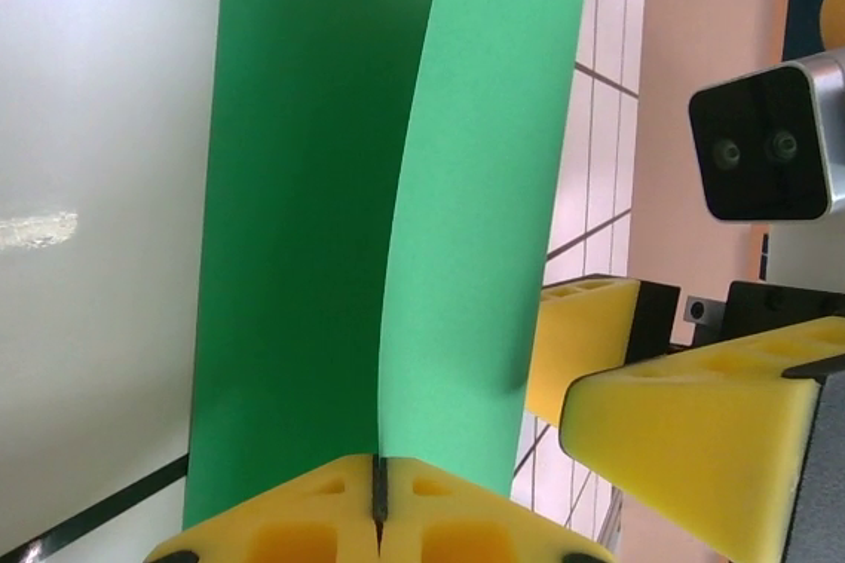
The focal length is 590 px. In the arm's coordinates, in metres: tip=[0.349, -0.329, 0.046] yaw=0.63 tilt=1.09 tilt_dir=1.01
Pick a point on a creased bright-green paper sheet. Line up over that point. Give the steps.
Creased bright-green paper sheet: at (444, 403)
Where the gripper would land: (231, 445)
Error right in the image ~ 0.014 m
Error up in the image ~ 0.011 m
Image right, in the arm's axes = (cos(yaw), sin(yaw)) = (cos(0.63), sin(0.63)) = (0.808, 0.589)
Image up, in the arm's axes = (-sin(yaw), cos(yaw)) = (-0.589, 0.808)
Move = error right * image right + error up * image up = 0.014 * (0.808, 0.589) + 0.011 * (-0.589, 0.808) = (0.005, 0.017) m
Target = tip + move = (0.349, -0.329) + (0.005, 0.017) = (0.354, -0.312) m
Length of the move = sqrt(0.005**2 + 0.017**2) = 0.018 m
Lined up to begin with (within 0.02 m)? 0.018 < 0.02, so yes
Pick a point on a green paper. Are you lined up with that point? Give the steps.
Green paper: at (490, 98)
Where the gripper would land: (231, 445)
Error right in the image ~ 0.016 m
Error up in the image ~ 0.061 m
Image right, in the arm's axes = (cos(yaw), sin(yaw)) = (cos(0.63), sin(0.63)) = (0.808, 0.589)
Image up, in the arm's axes = (-sin(yaw), cos(yaw)) = (-0.589, 0.808)
Move = error right * image right + error up * image up = 0.016 * (0.808, 0.589) + 0.061 * (-0.589, 0.808) = (-0.023, 0.059) m
Target = tip + move = (0.349, -0.329) + (-0.023, 0.059) = (0.326, -0.270) m
Length of the move = sqrt((-0.023)**2 + 0.059**2) = 0.063 m
Lined up (within 0.02 m)? 0.063 >= 0.02, so no
